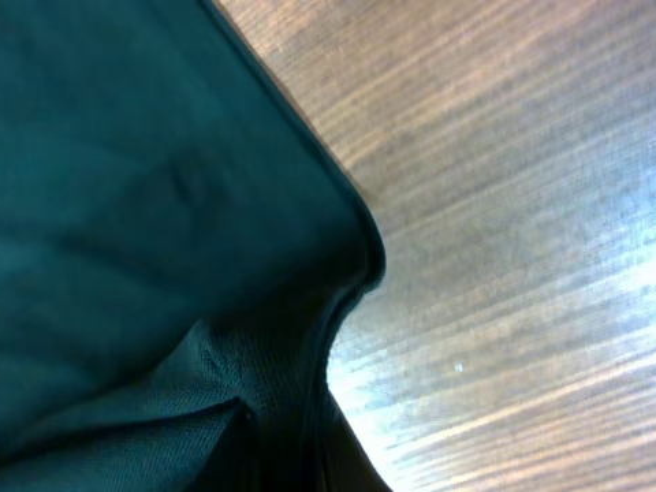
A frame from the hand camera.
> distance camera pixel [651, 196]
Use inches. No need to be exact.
Roughly 6 inches.
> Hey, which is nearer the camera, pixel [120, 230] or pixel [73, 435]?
Pixel [120, 230], I think.
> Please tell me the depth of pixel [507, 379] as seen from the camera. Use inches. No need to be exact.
Its depth is about 7 inches.
